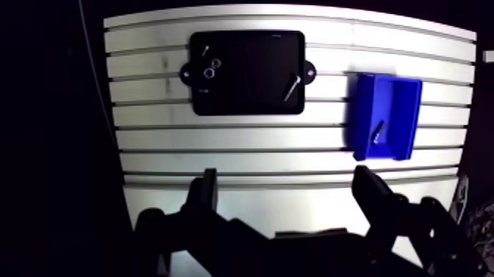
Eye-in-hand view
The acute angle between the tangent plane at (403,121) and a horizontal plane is 87°.
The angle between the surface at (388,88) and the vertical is 88°.
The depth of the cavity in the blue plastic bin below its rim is 0.07 m.
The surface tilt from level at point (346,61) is 0°.
